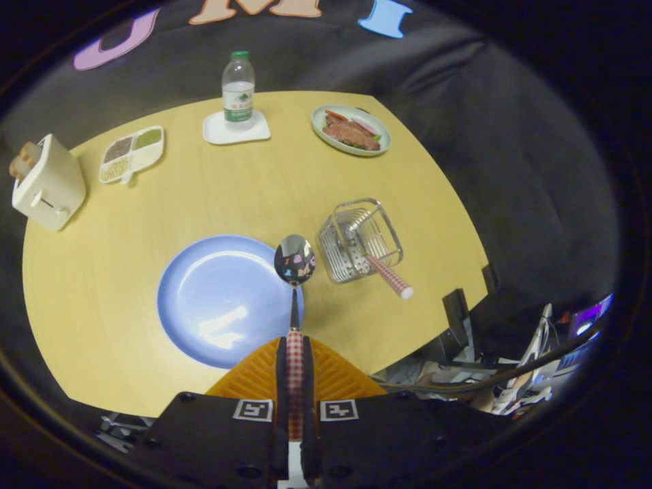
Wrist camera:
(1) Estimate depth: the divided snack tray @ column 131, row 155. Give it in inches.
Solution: 11.3 inches
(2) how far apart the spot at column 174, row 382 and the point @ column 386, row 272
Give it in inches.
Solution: 14.3 inches
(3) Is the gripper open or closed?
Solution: The gripper is closed around a spoon's checkered handle.
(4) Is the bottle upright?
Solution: Yes, the bottle is standing upright.
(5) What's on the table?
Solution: Toaster, divided tray, bottle, plates, food, wire basket
